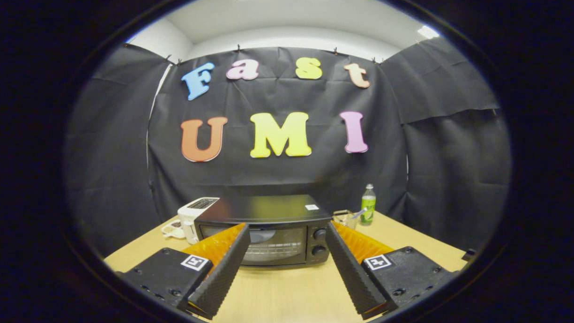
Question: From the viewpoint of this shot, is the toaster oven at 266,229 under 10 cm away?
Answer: No.

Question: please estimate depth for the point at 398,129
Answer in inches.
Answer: It's about 33.8 in away.

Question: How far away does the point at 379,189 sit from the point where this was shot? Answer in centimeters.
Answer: Close to 82.6 cm.

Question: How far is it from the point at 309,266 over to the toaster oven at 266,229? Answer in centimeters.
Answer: 20.1 cm or so.

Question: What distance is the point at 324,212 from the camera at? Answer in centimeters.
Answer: The depth is 33.6 cm.

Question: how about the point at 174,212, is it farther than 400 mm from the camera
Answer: Yes.

